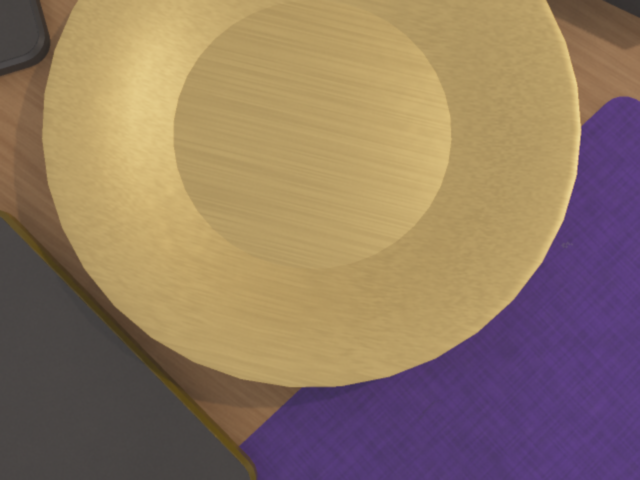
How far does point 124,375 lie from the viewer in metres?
0.208

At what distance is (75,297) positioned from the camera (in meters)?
0.212

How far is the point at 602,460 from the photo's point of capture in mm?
212

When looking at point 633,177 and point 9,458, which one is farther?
point 633,177

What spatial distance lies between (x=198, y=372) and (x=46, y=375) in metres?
0.057

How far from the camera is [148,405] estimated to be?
0.678 feet

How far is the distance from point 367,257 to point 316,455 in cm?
8.0

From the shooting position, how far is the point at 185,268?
8.26 inches

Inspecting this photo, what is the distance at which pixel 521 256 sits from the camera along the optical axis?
199mm

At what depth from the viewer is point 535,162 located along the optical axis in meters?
0.208

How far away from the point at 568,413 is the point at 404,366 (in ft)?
0.246

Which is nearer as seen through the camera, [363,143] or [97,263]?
[97,263]

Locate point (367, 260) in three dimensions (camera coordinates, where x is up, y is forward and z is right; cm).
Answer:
(-0.8, 21.8, 1.9)

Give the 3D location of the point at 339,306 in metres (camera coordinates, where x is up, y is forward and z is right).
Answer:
(-0.026, 0.209, 0.007)

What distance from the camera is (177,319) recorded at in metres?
0.198

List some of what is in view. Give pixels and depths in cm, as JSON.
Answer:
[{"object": "plate", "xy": [311, 173], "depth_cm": 22.3}]

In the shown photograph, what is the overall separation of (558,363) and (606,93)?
11.6 centimetres
